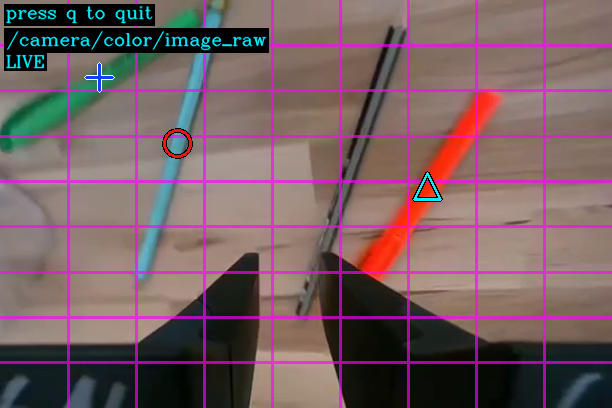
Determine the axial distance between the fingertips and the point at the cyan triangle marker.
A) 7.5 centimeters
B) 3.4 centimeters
A
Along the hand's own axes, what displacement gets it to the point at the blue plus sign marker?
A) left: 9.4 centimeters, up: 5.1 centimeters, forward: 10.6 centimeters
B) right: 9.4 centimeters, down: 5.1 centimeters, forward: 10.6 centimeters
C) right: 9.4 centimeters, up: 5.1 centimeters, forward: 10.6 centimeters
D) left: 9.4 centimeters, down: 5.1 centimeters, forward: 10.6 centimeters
A
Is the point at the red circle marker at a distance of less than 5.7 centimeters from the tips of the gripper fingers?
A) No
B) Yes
A
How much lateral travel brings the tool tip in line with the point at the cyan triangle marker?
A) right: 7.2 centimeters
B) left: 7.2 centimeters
A
